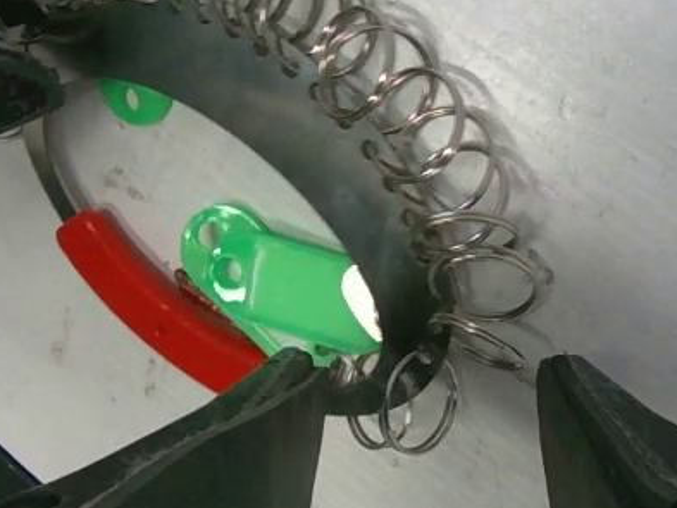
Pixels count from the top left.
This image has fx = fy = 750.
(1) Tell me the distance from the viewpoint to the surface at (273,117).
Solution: 170 millimeters.
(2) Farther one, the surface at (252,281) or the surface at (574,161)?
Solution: The surface at (252,281).
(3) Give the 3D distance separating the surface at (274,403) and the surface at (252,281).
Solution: 78 millimeters.
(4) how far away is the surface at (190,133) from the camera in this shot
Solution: 189 millimeters.
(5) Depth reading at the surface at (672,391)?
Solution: 144 millimeters.
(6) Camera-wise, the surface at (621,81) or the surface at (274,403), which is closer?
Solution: The surface at (274,403).
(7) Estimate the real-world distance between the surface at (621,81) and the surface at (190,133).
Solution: 104 millimeters.
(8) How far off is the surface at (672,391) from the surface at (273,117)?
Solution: 103 millimeters.
